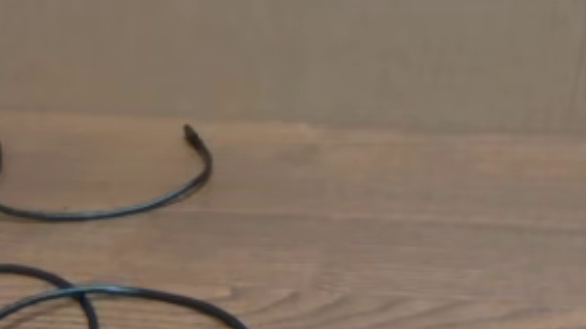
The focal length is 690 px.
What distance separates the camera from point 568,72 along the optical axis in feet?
1.913

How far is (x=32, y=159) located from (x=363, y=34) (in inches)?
11.46

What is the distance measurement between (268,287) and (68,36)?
0.349 metres

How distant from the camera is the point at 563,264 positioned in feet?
1.378

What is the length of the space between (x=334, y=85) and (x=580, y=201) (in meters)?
0.238

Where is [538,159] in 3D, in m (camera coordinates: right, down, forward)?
(0.206, -0.004, 0.558)

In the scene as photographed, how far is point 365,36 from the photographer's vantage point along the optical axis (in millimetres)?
597

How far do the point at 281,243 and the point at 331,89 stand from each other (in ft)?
0.697

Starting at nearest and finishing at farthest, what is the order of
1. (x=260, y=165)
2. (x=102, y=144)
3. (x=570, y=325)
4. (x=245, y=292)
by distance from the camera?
1. (x=570, y=325)
2. (x=245, y=292)
3. (x=260, y=165)
4. (x=102, y=144)

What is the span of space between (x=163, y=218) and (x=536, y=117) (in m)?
0.342

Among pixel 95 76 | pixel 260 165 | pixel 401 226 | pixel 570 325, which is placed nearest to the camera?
pixel 570 325

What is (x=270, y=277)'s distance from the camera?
41.6cm

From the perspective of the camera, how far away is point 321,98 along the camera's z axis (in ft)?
2.055

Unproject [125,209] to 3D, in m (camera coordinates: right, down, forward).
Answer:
(-0.115, 0.033, 0.489)

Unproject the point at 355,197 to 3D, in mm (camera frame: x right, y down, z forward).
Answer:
(47, 25, 506)

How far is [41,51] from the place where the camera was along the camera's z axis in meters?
0.648

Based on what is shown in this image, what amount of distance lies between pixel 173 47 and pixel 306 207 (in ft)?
0.732

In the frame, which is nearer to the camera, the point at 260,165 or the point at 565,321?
the point at 565,321

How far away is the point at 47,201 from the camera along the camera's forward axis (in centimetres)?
50.7

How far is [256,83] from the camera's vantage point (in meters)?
0.630

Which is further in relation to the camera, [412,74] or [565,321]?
[412,74]

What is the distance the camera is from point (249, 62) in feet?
2.041

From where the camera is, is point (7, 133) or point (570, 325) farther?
point (7, 133)
